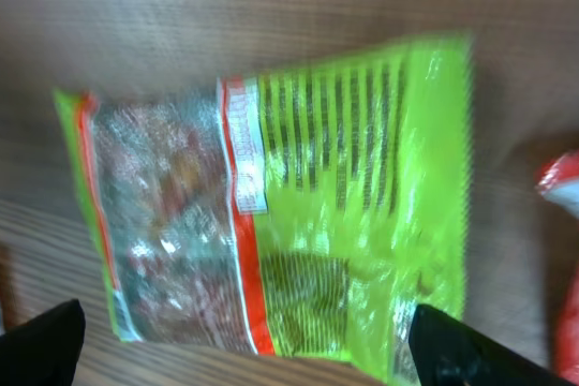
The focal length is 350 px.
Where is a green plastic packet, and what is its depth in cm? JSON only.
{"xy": [341, 171], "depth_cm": 13.1}
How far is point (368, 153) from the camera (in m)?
0.126
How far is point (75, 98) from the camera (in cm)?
17.3
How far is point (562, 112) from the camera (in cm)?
11.4
